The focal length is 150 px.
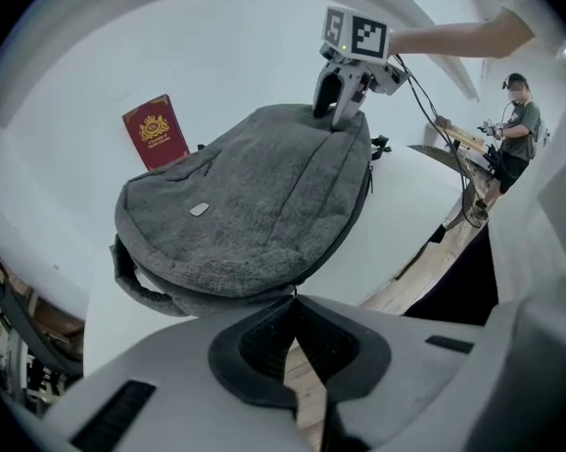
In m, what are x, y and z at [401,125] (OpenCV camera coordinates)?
(0.842, -0.727, 0.744)

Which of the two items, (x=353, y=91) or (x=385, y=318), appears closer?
(x=385, y=318)

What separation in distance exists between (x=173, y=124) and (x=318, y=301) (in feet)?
1.882

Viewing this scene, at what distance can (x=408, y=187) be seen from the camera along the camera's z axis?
0.198m

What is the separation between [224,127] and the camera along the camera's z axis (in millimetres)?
456

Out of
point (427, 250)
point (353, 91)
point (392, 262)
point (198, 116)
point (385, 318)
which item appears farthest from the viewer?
point (427, 250)

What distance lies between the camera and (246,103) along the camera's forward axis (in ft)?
1.410

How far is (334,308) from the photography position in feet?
0.259

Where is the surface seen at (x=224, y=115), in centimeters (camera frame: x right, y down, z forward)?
(-20.9, -38.2, 43.1)

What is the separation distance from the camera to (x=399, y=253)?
130mm

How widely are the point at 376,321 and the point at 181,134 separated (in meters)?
0.604

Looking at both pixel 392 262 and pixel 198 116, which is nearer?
pixel 392 262

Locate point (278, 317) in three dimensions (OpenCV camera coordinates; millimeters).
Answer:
(-3, 58, 85)

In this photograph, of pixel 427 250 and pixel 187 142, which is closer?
pixel 187 142

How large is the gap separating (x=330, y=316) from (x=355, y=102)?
10.49 inches

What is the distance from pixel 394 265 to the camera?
12.3 centimetres

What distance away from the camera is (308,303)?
91 mm

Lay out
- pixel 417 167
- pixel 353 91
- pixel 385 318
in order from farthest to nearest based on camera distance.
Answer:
pixel 417 167 > pixel 353 91 > pixel 385 318

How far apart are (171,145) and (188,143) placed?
0.066m

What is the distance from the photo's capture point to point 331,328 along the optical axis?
0.065 meters

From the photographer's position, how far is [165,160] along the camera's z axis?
1.314ft

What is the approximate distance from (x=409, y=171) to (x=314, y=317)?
1.078ft
